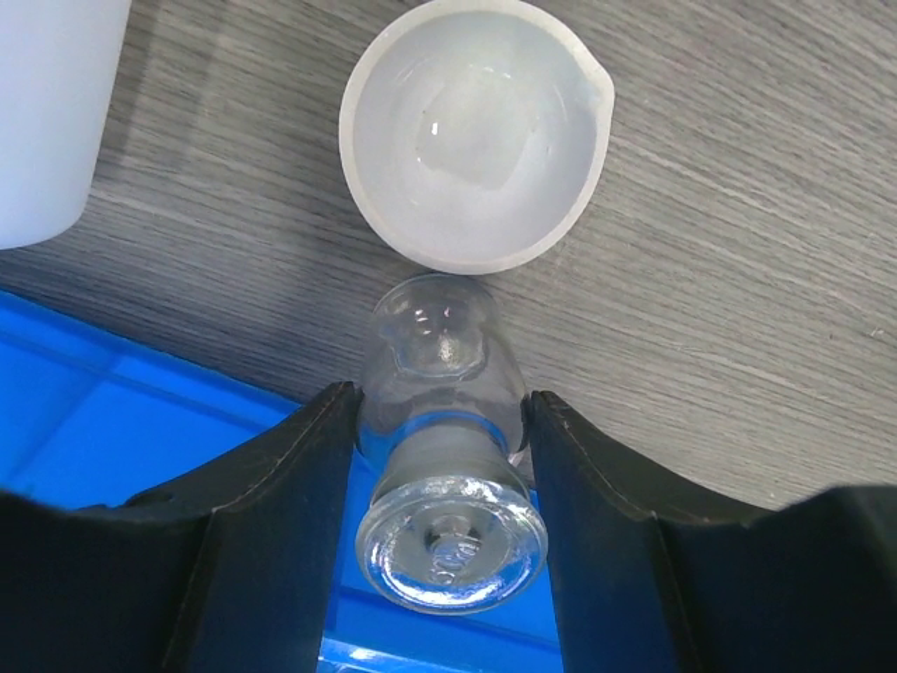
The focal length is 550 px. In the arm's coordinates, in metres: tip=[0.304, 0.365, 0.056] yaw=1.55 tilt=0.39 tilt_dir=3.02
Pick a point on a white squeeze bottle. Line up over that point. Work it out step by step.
White squeeze bottle: at (60, 45)
Spot straight below the gripper: (440, 402)
Gap right in the image ~ -0.073 m
Gap up in the image ~ 0.087 m
Image right, in the arm's axes = (cos(yaw), sin(yaw)) = (cos(1.55), sin(1.55)) = (0.021, 1.000)
Image up, in the arm's axes = (-sin(yaw), cos(yaw)) = (-1.000, 0.021)
Move = gap right * image right + gap up * image up = -0.073 * (0.021, 1.000) + 0.087 * (-1.000, 0.021) = (-0.089, -0.071) m
Goal = tip + move = (0.304, 0.365) + (-0.089, -0.071) = (0.215, 0.294) m
Length of the move = sqrt((-0.089)**2 + (-0.071)**2) = 0.114 m
Lined up to begin with (within 0.02 m)? 0.114 >= 0.02, so no
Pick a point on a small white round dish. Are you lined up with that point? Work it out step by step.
Small white round dish: at (478, 104)
Spot straight below the gripper: (440, 402)
Gap right in the image ~ 0.009 m
Gap up in the image ~ 0.073 m
Image right, in the arm's axes = (cos(yaw), sin(yaw)) = (cos(1.55), sin(1.55)) = (0.021, 1.000)
Image up, in the arm's axes = (-sin(yaw), cos(yaw)) = (-1.000, 0.021)
Move = gap right * image right + gap up * image up = 0.009 * (0.021, 1.000) + 0.073 * (-1.000, 0.021) = (-0.073, 0.011) m
Goal = tip + move = (0.304, 0.365) + (-0.073, 0.011) = (0.231, 0.376) m
Length of the move = sqrt((-0.073)**2 + 0.011**2) = 0.074 m
Lined up (within 0.02 m)? 0.074 >= 0.02, so no
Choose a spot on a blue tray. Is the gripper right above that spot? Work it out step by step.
Blue tray: at (70, 454)
Spot straight below the gripper: (440, 402)
Gap right in the image ~ -0.091 m
Gap up in the image ~ -0.002 m
Image right, in the arm's axes = (cos(yaw), sin(yaw)) = (cos(1.55), sin(1.55)) = (0.021, 1.000)
Image up, in the arm's axes = (-sin(yaw), cos(yaw)) = (-1.000, 0.021)
Move = gap right * image right + gap up * image up = -0.091 * (0.021, 1.000) + (-0.002) * (-1.000, 0.021) = (0.000, -0.091) m
Goal = tip + move = (0.304, 0.365) + (0.000, -0.091) = (0.304, 0.274) m
Length of the move = sqrt(0.000**2 + (-0.091)**2) = 0.091 m
Lined up (within 0.02 m)? 0.091 >= 0.02, so no
